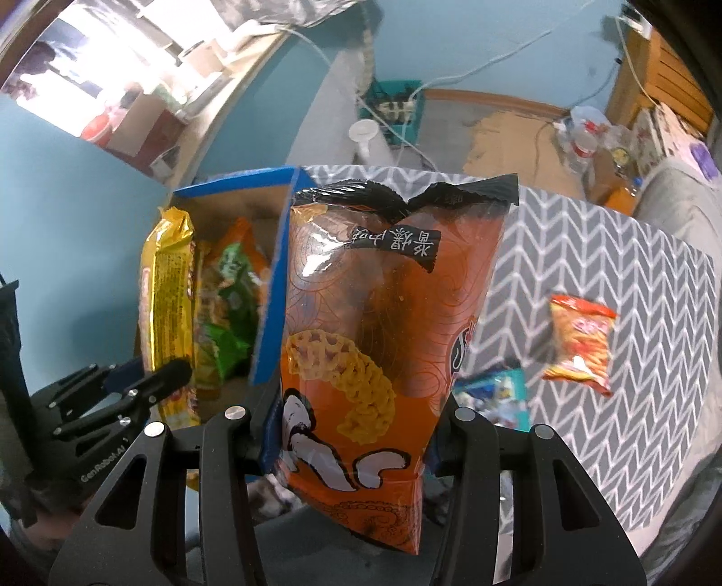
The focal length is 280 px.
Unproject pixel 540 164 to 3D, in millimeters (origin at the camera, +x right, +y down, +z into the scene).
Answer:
(799, -531, 877)

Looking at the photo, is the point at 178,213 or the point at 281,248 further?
the point at 281,248

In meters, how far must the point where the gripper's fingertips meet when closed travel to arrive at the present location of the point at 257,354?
0.10

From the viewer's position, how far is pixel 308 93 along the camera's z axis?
0.77 meters

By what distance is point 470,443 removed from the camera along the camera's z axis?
0.206 feet

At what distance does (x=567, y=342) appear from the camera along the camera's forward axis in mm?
181

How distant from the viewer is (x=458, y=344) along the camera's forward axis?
0.245 feet

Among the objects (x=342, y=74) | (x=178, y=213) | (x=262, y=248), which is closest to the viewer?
(x=178, y=213)

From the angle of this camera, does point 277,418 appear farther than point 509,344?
No

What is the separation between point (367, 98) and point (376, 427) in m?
1.36

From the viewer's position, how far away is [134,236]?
417mm

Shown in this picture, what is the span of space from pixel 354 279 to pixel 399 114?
127.6 cm

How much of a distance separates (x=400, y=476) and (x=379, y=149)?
42.12 inches

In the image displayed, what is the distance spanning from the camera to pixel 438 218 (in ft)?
0.25

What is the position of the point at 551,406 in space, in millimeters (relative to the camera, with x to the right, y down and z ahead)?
(197, 111, 202)

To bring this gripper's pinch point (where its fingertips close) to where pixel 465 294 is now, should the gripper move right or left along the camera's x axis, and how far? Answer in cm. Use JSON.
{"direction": "right", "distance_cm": 3.1}

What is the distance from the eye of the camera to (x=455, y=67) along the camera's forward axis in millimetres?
874

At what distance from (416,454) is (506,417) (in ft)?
0.57

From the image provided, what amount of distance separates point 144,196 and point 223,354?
395mm

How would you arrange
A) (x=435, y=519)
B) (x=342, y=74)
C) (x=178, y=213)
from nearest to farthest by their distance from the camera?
(x=178, y=213) → (x=435, y=519) → (x=342, y=74)

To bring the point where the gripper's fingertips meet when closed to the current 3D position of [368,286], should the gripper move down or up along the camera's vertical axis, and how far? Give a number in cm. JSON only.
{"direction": "up", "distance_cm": 3.8}

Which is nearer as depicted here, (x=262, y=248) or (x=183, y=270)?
(x=183, y=270)

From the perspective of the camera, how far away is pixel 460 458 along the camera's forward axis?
63 millimetres

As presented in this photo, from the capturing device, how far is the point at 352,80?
0.97m

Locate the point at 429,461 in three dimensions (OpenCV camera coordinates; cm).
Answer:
(2.4, 5.1, 7.0)

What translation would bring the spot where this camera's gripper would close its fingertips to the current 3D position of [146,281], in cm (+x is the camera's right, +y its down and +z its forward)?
(-12.7, -4.3, 1.3)

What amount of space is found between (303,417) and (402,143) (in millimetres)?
1197
